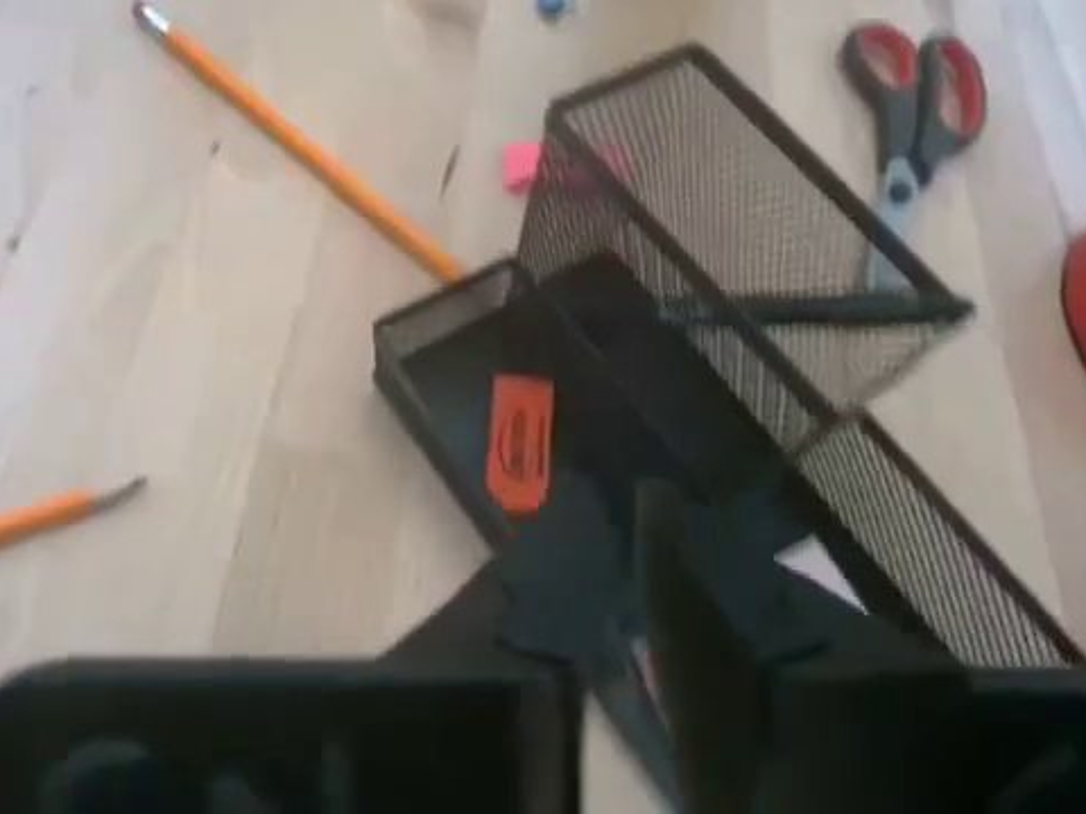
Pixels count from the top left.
How long do you think the orange eraser at 521,419 is? No need to be exact. Write numbers in words.
Five centimetres
How far does the orange eraser at 521,419 sit from the red-handled scissors at 917,82? No need to be exact. Write numbers in words.
Twenty-seven centimetres
width of the orange eraser at 521,419? No need to be exact. Write numbers in words.
Two centimetres
